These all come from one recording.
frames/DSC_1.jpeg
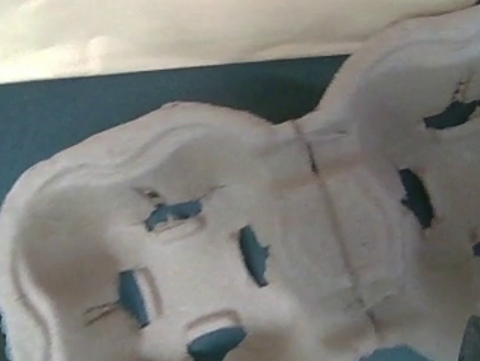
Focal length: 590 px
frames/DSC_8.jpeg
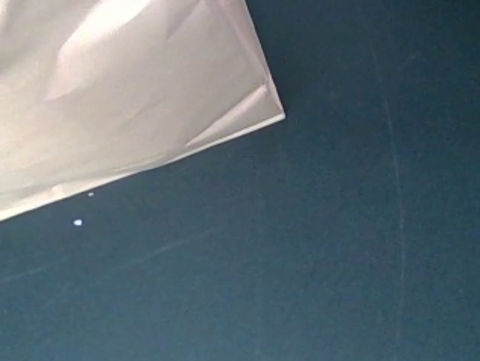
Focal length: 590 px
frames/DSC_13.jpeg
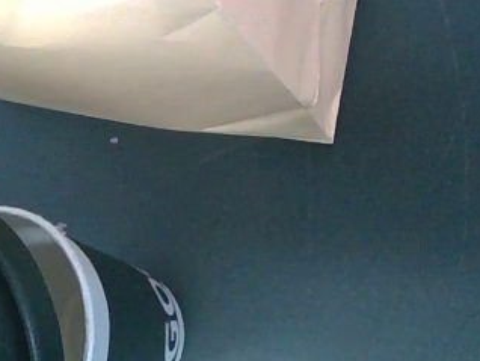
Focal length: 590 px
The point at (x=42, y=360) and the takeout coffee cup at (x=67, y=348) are 1.1 centimeters apart.
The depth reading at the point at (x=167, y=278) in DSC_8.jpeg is 31.8 centimeters.
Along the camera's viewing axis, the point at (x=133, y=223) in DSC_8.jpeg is 32.8 centimeters out.
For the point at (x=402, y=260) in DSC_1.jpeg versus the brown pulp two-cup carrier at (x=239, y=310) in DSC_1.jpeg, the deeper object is the brown pulp two-cup carrier at (x=239, y=310) in DSC_1.jpeg.
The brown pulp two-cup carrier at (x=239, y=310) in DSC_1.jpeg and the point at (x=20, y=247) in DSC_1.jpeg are 8.1 centimeters apart.
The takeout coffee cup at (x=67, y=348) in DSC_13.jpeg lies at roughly 17.2 centimeters from the camera.
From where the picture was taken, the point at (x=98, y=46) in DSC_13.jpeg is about 14.4 centimeters away.
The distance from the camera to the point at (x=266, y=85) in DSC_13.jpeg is 19.3 centimeters.
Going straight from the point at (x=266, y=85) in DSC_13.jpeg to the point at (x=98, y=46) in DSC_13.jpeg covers 6.5 centimeters.
